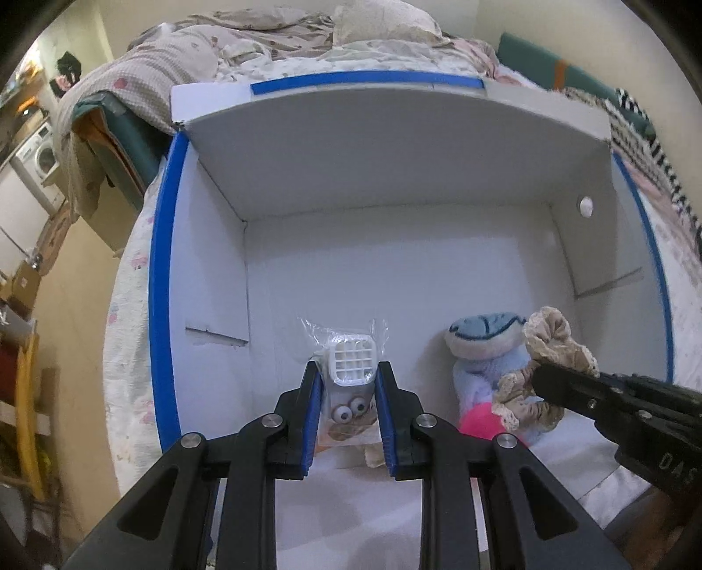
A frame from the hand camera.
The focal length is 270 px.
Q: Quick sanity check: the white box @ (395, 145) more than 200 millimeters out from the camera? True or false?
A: False
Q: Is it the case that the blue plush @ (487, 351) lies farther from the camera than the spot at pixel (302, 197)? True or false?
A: False
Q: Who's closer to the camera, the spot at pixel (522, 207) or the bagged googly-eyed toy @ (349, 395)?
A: The bagged googly-eyed toy @ (349, 395)
